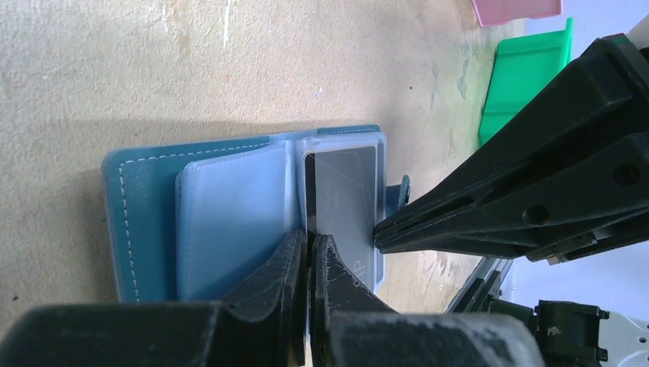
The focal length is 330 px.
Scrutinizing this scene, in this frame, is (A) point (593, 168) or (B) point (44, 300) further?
(A) point (593, 168)

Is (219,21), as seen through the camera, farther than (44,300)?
Yes

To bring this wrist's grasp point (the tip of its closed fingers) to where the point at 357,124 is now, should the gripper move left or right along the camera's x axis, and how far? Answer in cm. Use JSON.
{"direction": "right", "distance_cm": 2.4}

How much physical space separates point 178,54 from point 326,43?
0.265 feet

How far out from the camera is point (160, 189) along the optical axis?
0.095 meters

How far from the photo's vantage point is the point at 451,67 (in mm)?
313

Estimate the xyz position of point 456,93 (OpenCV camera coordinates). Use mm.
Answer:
(128, -92, 331)

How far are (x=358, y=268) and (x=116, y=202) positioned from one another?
0.414ft

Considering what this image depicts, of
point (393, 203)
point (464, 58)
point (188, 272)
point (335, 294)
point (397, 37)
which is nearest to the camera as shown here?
point (335, 294)

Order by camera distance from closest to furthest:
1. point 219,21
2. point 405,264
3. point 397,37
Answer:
point 219,21 < point 397,37 < point 405,264

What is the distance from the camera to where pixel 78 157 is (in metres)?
0.091

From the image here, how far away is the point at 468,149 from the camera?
382mm

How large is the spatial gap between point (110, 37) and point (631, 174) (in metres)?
0.168

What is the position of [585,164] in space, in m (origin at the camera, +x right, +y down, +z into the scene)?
(0.091, -0.007, 0.116)

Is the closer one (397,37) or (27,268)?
(27,268)

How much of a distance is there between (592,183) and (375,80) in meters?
0.130

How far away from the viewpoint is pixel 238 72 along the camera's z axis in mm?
128

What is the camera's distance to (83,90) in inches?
3.53

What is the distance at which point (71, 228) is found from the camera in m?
0.091

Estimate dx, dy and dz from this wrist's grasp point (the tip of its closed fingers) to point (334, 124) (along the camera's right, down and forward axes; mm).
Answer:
(11, -57, 32)

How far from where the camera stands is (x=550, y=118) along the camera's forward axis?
0.126m

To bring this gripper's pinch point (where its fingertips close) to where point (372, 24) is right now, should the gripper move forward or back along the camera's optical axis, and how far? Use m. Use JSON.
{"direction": "forward", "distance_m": 0.050}

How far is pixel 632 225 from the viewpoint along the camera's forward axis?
139 millimetres

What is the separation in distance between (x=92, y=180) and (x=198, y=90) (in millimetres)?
45

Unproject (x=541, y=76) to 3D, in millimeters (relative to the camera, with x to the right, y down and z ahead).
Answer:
(251, -127, 385)

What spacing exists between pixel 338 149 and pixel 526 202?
0.083 m

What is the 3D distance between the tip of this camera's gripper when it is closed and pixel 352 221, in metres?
0.031
